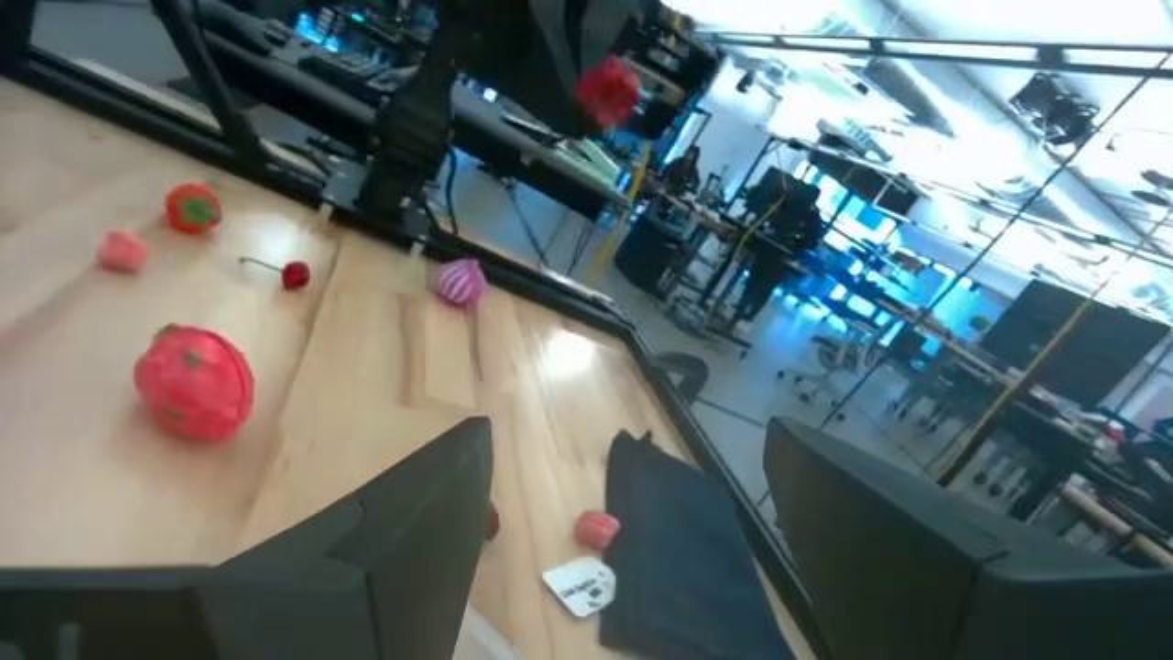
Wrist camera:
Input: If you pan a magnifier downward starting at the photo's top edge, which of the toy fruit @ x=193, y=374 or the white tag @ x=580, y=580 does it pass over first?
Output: the toy fruit
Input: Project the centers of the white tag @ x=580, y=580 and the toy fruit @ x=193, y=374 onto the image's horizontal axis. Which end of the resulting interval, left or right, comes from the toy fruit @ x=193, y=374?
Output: left
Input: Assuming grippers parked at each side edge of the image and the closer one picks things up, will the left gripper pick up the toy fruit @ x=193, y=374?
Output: yes
